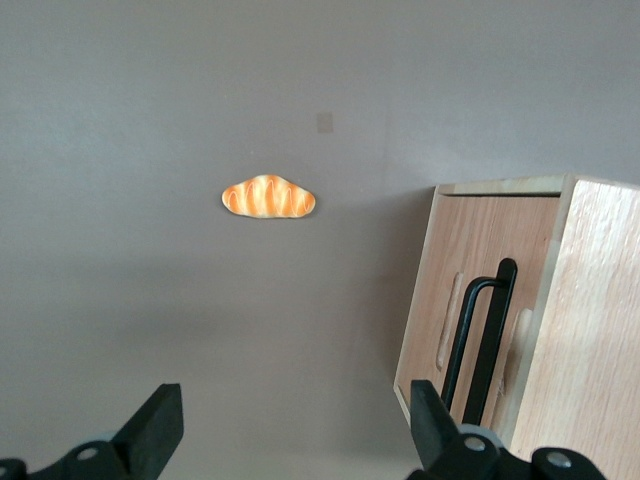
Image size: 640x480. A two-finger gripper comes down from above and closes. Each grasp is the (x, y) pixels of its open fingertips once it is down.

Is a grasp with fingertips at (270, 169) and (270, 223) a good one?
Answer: Yes

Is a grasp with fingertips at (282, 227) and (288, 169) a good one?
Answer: Yes

